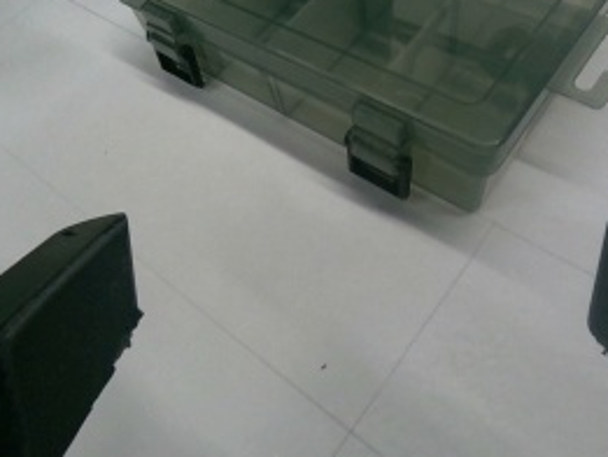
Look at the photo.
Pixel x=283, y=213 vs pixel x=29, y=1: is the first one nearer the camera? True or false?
true

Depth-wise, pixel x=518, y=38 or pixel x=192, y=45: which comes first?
pixel x=518, y=38

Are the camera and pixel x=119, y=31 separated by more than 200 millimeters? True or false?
true

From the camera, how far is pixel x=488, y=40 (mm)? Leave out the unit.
203

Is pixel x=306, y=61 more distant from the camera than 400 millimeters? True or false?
false

